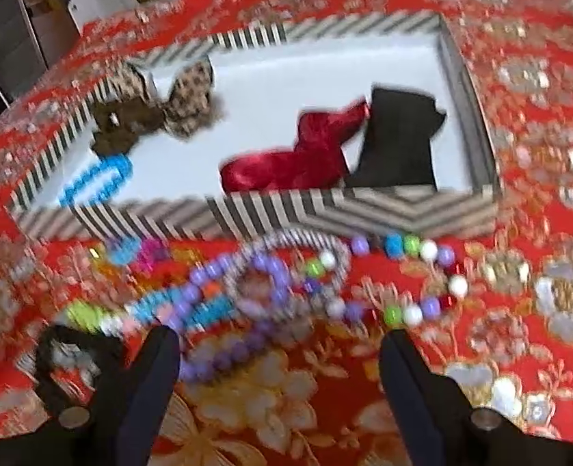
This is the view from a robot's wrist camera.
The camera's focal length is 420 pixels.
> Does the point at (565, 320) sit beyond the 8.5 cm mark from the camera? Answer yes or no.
Yes
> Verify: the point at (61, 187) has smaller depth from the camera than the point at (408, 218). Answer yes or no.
No
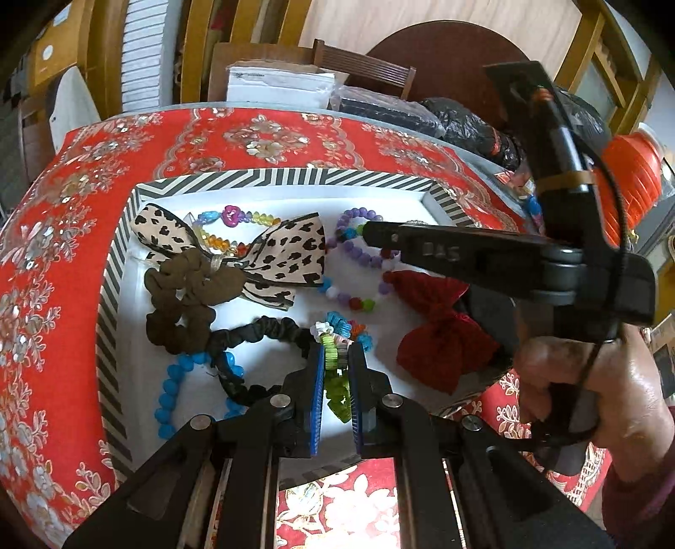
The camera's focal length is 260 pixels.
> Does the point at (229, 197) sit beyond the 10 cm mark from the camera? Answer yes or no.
Yes
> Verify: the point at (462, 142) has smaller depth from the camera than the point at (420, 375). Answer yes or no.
No
